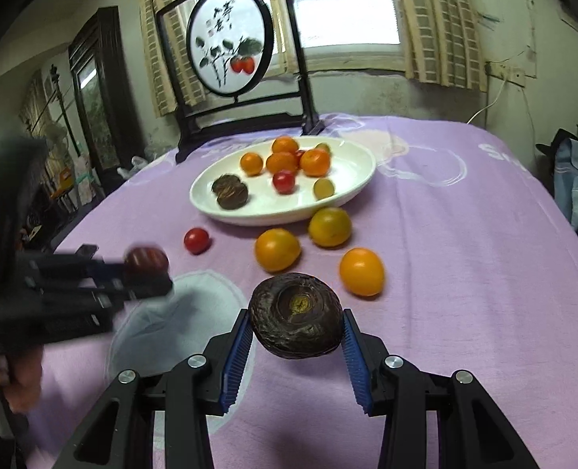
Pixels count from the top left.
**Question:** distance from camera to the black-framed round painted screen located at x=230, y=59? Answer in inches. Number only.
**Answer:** 17.2

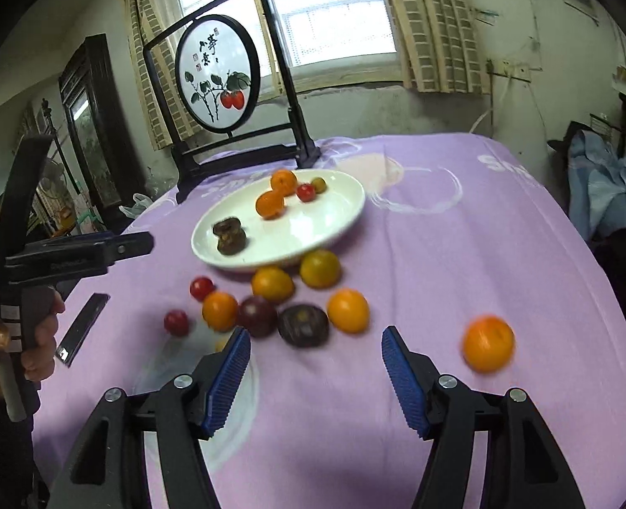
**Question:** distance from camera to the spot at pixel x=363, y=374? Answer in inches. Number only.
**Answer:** 7.2

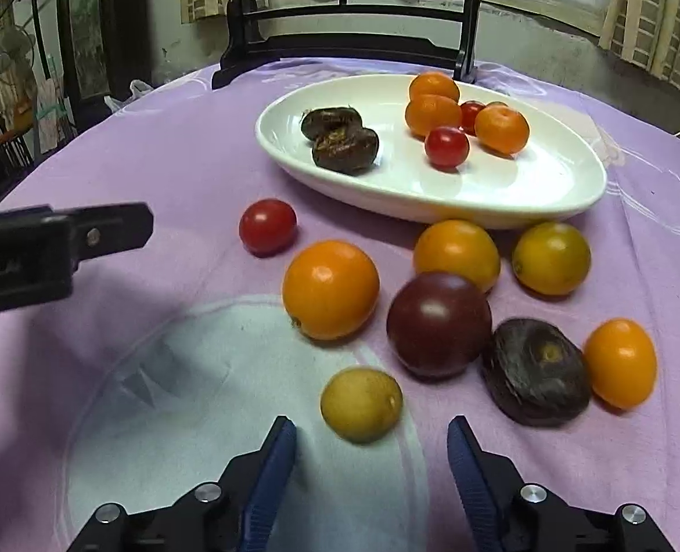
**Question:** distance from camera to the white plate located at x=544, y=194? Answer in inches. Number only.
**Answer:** 8.4

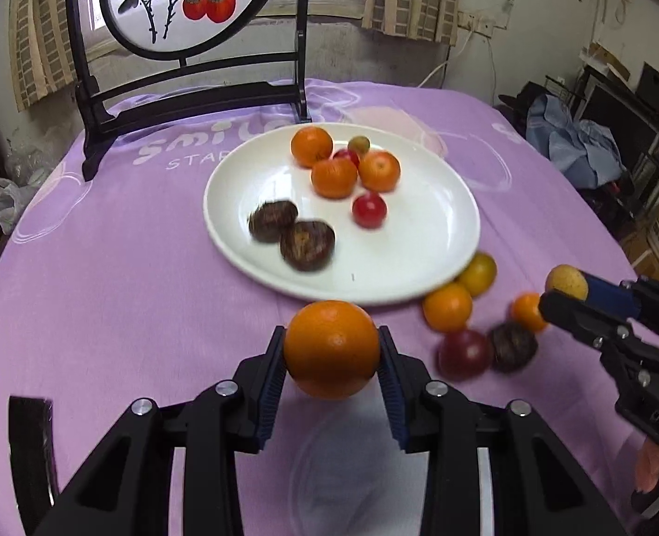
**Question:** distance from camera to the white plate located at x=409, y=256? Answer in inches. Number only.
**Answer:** 9.4

